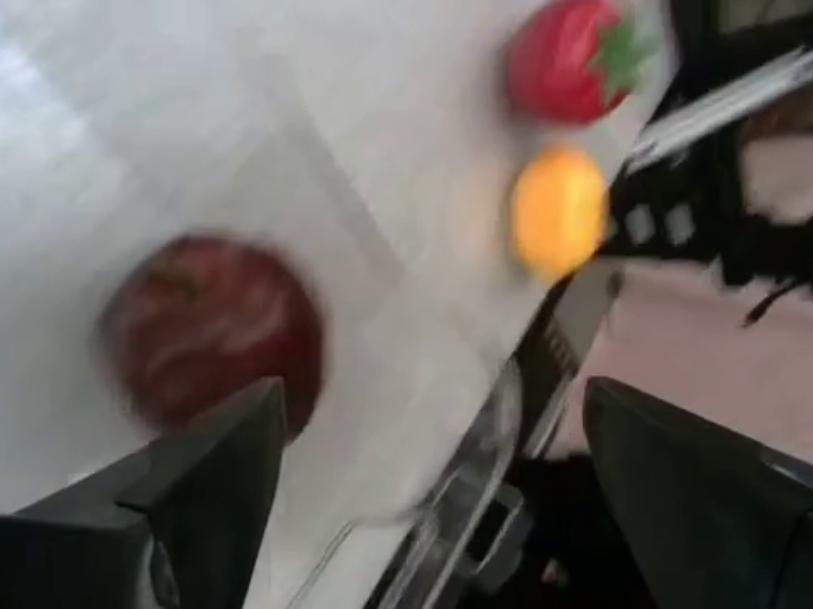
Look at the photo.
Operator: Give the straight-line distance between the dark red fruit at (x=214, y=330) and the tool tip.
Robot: My estimate: 7.1 cm.
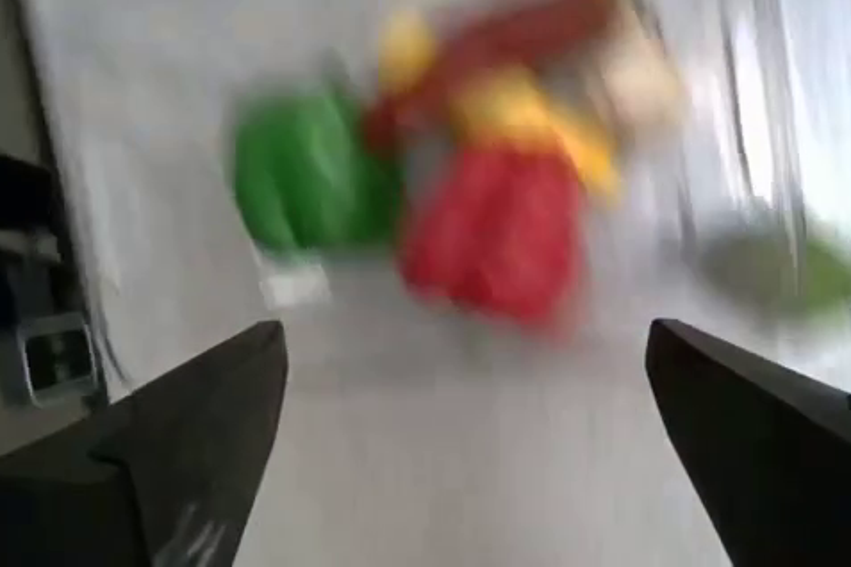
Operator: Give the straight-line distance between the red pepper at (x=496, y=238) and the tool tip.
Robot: My estimate: 9.6 cm.
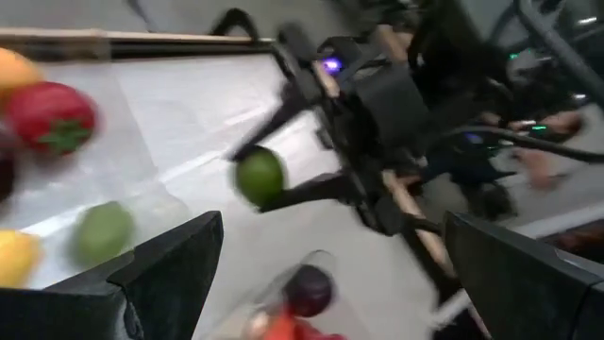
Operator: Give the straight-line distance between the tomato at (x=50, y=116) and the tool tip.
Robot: My estimate: 28.4 cm.
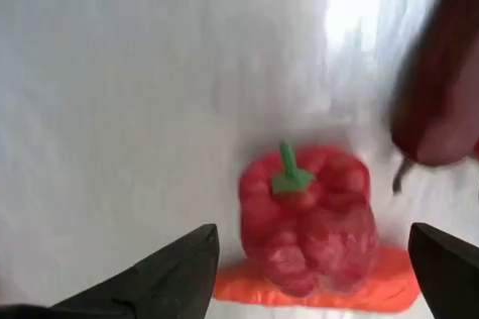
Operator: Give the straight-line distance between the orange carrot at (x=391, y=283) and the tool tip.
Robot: My estimate: 10.2 cm.
